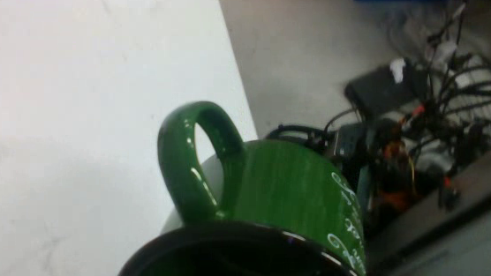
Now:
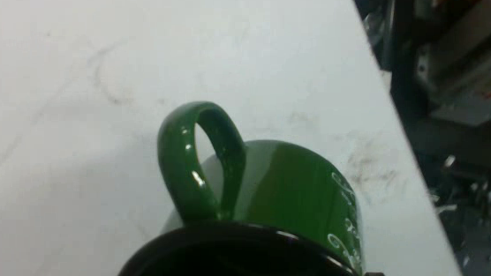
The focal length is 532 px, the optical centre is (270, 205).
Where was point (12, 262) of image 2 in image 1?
out of view
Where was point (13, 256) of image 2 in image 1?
out of view
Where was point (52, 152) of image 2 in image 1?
out of view
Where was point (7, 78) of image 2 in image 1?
out of view
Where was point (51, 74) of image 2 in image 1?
[9, 258]
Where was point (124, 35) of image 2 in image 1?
[80, 230]
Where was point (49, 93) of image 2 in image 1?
[2, 273]
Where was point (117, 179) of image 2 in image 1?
out of view
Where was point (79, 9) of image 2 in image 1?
[46, 205]
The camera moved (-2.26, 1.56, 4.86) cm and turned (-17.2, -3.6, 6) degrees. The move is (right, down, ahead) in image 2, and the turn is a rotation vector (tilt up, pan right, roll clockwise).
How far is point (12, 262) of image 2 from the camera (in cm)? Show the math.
In image 1: out of view, so can't triangulate
Depth ~ 25.1 cm
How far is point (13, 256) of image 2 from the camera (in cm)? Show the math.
In image 1: out of view, so can't triangulate
Depth ~ 25.1 cm
